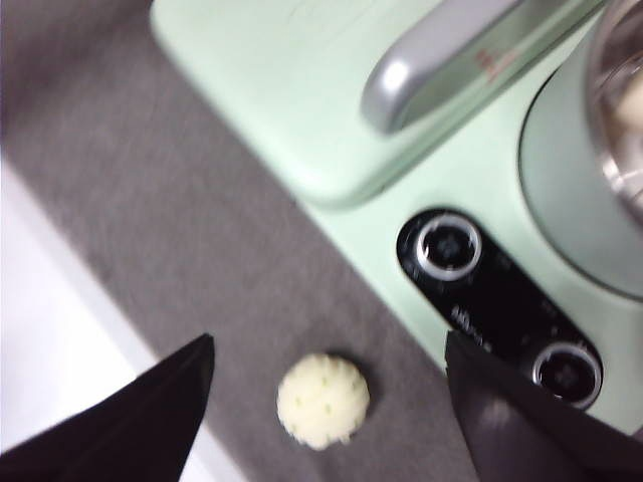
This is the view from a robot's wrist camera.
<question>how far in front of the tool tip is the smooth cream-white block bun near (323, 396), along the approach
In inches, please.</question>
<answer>4.5 in</answer>
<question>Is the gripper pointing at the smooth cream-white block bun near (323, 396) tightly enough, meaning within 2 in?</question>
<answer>no</answer>
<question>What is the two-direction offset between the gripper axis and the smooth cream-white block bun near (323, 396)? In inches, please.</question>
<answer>left by 0.2 in, then down by 4.4 in</answer>
